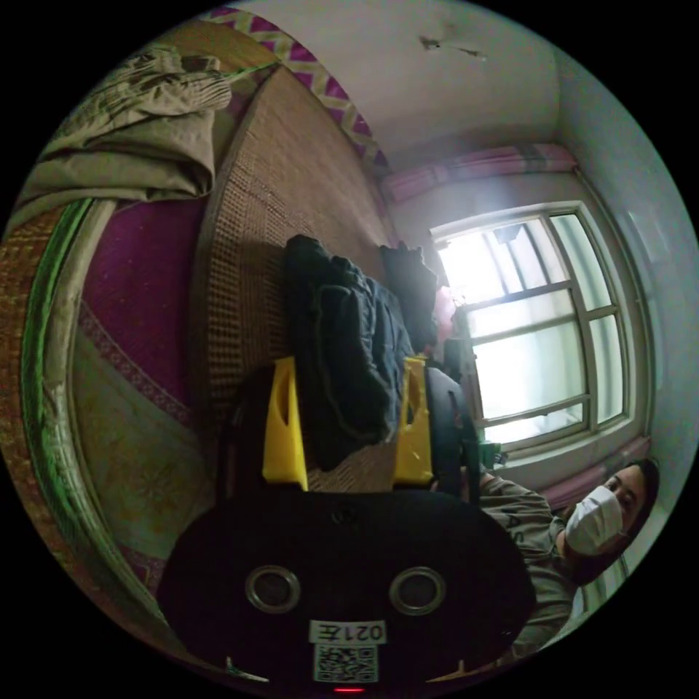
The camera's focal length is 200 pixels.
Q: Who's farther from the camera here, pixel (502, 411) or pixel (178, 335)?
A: Pixel (502, 411)
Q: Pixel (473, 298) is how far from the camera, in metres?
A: Approximately 1.63 meters
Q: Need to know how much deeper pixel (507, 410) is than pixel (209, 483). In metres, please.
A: Approximately 1.34 meters
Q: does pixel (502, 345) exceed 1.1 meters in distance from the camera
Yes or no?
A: Yes
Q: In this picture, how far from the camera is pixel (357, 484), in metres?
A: Approximately 0.29 meters
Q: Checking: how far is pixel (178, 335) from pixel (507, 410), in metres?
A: Approximately 2.04 meters
